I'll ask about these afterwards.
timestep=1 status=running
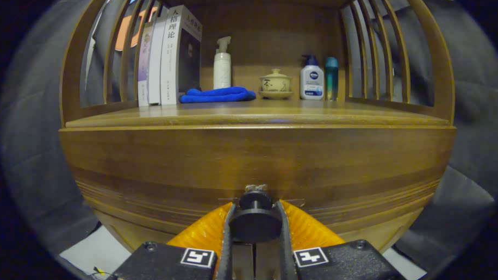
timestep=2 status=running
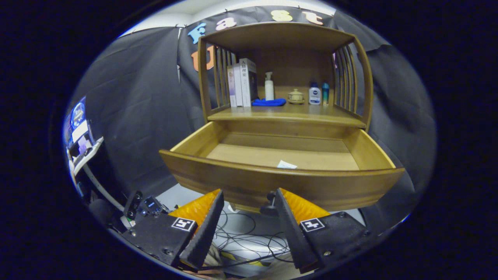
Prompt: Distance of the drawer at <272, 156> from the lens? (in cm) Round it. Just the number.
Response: 38

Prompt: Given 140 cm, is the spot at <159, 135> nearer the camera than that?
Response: Yes

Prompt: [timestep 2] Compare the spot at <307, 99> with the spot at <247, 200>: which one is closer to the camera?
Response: spot at <247, 200>

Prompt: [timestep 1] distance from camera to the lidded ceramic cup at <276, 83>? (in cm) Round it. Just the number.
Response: 39

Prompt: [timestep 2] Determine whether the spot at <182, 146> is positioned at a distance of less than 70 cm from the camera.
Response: Yes

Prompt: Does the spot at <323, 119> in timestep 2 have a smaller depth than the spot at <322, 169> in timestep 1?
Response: No

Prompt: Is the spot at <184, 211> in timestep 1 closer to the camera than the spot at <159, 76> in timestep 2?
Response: Yes

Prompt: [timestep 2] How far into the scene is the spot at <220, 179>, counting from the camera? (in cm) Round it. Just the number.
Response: 21

